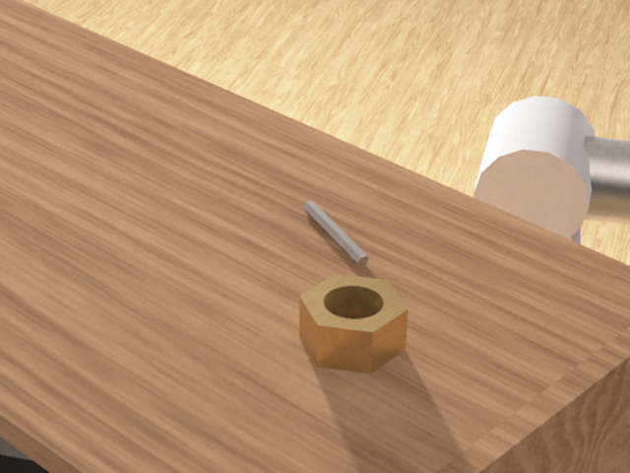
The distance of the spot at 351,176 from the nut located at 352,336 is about 13.5 cm.
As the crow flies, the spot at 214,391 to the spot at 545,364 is 11.2 cm.
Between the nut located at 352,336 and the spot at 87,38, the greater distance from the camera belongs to the spot at 87,38.
